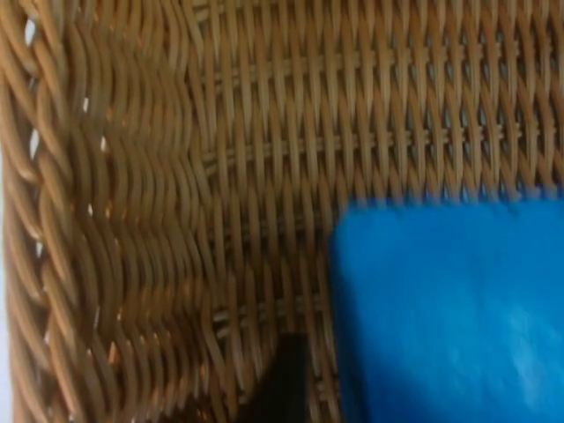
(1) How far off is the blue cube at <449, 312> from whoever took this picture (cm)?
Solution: The blue cube at <449, 312> sits about 10.0 centimetres away.
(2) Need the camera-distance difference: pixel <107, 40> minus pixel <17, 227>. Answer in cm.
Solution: Pixel <107, 40> is 2.4 centimetres farther back.
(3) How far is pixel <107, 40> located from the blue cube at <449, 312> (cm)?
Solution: Looks like 9.5 centimetres.
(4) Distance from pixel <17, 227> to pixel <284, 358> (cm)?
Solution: Close to 5.5 centimetres.
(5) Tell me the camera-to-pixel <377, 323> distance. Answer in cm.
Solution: Close to 10.0 centimetres.
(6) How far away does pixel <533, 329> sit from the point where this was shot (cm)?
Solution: Looks like 10.0 centimetres.
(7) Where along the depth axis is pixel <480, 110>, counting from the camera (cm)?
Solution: 16.2 centimetres from the camera.
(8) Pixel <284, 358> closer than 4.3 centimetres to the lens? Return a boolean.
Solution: False
